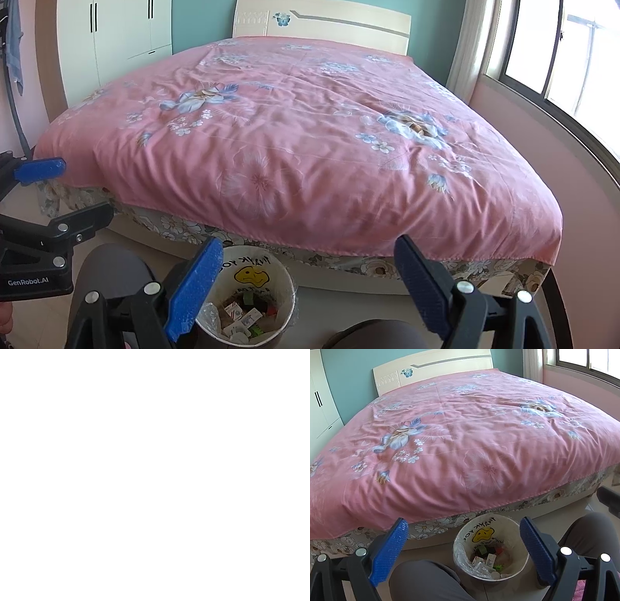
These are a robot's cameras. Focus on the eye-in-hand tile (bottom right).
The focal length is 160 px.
does the camera sit more than 0.2 meters from the white waste bin near 514,530
(Y/N) Y
The wide bed near 476,441 to the white waste bin near 514,530, how far? 0.338 meters
Estimate the distance between the camera and pixel 448,584. 0.275 meters
Tell me the distance from the viewpoint to the wide bed near 476,441. 0.427 meters
How far is pixel 448,584 to pixel 440,389? 1.344 meters
